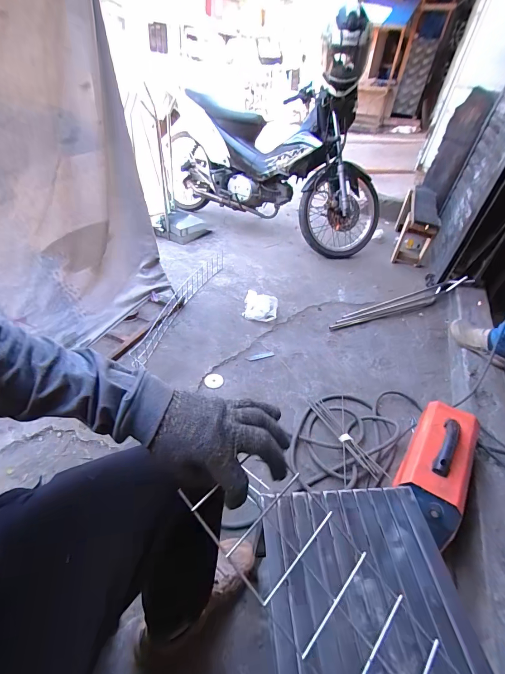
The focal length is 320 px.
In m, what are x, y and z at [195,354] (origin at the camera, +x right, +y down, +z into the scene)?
(-0.236, 0.071, 1.328)

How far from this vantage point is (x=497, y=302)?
1.865 m

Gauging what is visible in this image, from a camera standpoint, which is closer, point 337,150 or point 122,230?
point 122,230

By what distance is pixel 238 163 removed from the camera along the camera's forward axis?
2119 millimetres

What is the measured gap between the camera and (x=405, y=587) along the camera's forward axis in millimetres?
434

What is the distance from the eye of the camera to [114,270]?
4.386ft

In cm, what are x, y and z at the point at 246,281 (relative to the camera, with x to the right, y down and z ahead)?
(-3.5, -31.1, 179.1)

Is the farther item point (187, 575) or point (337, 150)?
point (337, 150)

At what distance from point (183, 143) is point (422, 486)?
96.59 inches

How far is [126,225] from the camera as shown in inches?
52.27

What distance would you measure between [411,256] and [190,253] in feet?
4.728

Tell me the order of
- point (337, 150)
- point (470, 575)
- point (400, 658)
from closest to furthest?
point (400, 658) → point (470, 575) → point (337, 150)

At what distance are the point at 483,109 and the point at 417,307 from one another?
1.459 m

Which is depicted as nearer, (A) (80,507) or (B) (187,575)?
(A) (80,507)

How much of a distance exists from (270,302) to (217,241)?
2.754ft

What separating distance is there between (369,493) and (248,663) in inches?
18.03

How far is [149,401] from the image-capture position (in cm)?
33.5

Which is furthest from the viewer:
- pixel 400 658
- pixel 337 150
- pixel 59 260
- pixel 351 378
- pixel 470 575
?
pixel 337 150

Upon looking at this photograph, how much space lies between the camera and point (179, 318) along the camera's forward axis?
145.7cm

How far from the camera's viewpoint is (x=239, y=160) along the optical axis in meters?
2.096

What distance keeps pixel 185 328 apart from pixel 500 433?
3.888 ft

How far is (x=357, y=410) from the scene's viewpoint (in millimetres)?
1132

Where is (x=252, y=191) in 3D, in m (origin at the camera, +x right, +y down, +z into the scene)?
(0.001, -0.945, 2.083)
